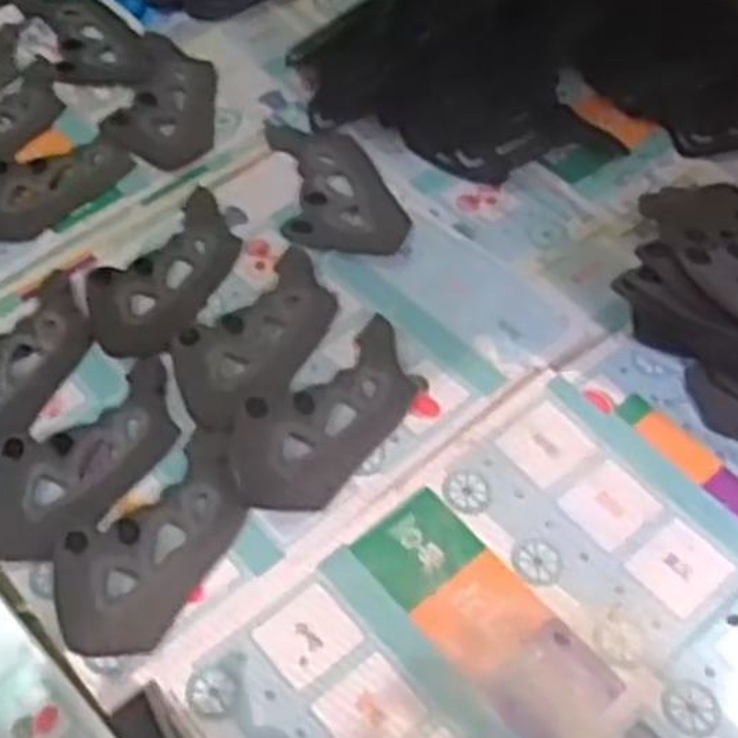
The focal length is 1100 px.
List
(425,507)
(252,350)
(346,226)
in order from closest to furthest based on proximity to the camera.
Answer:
1. (425,507)
2. (252,350)
3. (346,226)

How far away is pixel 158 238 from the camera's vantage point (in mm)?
1124

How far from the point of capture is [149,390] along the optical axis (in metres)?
1.005

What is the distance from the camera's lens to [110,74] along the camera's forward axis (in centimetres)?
129.3

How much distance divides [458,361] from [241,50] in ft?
1.799

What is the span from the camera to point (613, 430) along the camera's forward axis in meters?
0.975

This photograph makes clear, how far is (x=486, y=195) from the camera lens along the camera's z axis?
117.6 centimetres

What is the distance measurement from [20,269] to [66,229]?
0.227ft

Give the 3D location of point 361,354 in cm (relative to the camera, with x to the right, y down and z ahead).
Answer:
(-0.8, -1.4, 103.4)

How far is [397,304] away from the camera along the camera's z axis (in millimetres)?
1066

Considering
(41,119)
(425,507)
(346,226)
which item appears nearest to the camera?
(425,507)

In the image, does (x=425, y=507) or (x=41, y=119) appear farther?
(x=41, y=119)

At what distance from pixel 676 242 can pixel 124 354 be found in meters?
0.535

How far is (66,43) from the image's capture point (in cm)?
133.4

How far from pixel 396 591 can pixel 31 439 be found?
1.139 feet

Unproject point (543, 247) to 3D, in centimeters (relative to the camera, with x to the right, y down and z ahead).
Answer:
(17.8, -12.5, 112.7)

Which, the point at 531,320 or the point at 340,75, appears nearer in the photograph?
the point at 531,320

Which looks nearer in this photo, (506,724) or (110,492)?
(506,724)

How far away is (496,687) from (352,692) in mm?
107

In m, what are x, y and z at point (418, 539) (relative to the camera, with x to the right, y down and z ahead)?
(0.039, 0.138, 0.911)

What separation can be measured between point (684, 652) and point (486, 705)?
15.6 cm

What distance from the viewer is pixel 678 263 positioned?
3.281ft

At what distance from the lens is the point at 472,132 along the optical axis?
1188 millimetres
